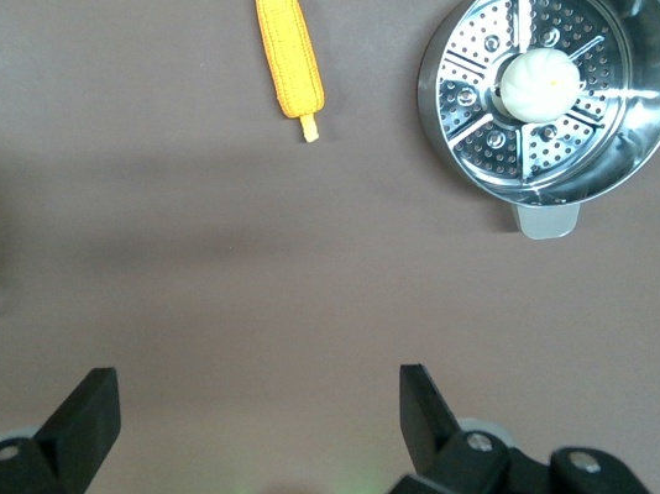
In the tool frame, the yellow corn at [282, 24]'s up/down displacement from the approach line is 19.9 centimetres up.
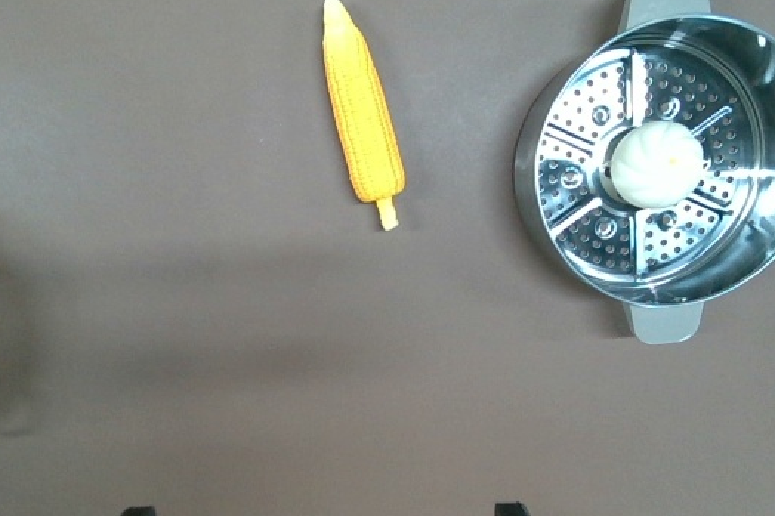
In the tool frame, the yellow corn at [360, 110]'s up/down displacement from the approach line is 19.0 centimetres up.
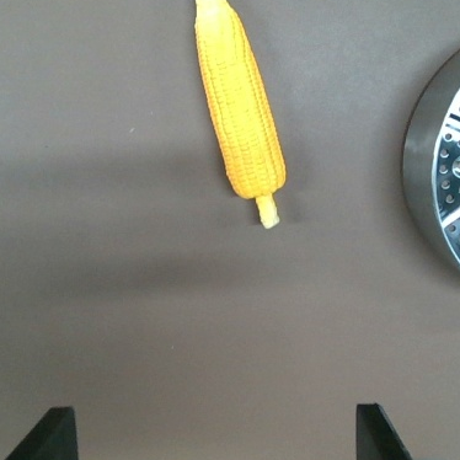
In the tool frame, the corn at [239, 107]'s up/down displacement from the approach line is 13.8 centimetres up.
